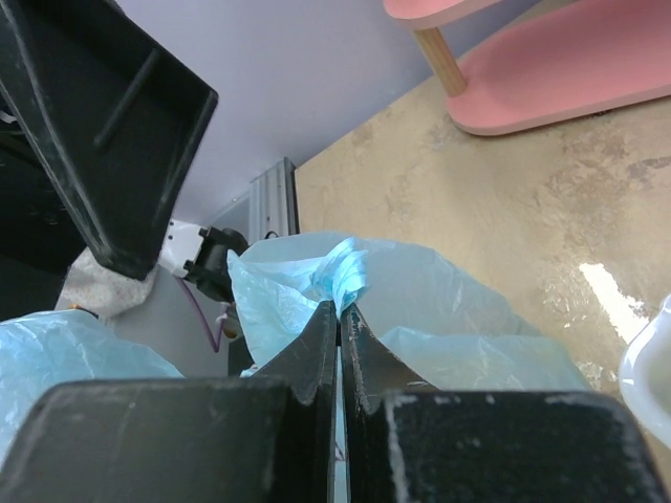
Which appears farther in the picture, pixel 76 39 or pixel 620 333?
pixel 620 333

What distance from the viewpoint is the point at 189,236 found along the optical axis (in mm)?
521

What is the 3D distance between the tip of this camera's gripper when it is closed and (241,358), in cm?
49.7

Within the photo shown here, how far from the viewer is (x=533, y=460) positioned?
3.0 cm

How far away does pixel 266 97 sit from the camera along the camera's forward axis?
2.267 feet

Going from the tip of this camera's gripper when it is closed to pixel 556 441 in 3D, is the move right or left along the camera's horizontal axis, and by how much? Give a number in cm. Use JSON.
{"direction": "right", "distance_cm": 1.7}

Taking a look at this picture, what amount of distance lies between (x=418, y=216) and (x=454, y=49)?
30.9 centimetres

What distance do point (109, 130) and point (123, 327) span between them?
0.88 meters

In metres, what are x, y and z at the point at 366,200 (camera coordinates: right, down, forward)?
(0.033, -0.085, 0.614)

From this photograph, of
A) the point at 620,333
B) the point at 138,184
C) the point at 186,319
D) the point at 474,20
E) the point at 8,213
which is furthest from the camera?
the point at 186,319

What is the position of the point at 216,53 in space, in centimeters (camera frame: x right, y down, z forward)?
(-19.5, -31.2, 62.5)

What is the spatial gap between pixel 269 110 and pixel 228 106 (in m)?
0.07

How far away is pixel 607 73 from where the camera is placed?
1.431 feet

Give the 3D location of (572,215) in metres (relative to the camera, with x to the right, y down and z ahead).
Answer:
(0.234, -0.043, 0.419)

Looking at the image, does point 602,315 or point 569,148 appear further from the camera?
point 569,148

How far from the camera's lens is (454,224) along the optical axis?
0.50m

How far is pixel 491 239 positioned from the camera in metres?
0.46

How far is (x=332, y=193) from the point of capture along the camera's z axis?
2.200 ft

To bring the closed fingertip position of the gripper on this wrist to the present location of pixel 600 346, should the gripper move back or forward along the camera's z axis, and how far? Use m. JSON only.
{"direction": "forward", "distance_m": 0.202}

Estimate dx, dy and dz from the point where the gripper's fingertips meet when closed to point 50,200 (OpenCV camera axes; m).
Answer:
(-0.122, -0.042, 0.023)

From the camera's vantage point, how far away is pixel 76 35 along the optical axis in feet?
0.42

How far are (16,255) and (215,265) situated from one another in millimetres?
354

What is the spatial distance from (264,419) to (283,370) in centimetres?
5.2

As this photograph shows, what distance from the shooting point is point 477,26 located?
62.8cm

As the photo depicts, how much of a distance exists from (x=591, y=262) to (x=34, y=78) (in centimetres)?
42.6

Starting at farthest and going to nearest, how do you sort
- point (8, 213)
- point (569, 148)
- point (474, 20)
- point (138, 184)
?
point (474, 20)
point (569, 148)
point (8, 213)
point (138, 184)

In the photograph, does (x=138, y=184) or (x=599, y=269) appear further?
(x=599, y=269)
